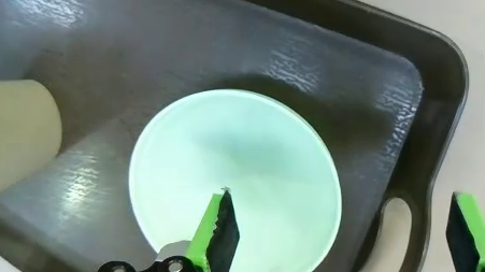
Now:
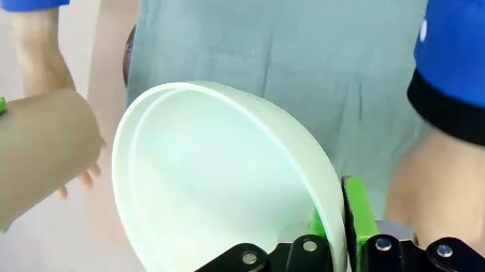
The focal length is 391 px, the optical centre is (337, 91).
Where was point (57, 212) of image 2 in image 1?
out of view
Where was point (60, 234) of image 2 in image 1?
out of view
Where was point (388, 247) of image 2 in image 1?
on the gripper
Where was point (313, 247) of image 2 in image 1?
on the gripper
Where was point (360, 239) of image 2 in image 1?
on the gripper
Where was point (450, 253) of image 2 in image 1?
on the gripper
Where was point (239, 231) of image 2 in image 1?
out of view
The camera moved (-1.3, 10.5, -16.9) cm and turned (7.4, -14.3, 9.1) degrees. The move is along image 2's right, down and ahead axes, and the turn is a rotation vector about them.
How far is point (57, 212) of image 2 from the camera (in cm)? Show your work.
In image 1: out of view, so can't triangulate
Depth: about 165.4 cm
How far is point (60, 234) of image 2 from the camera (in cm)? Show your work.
In image 1: out of view, so can't triangulate
Depth: about 165.8 cm
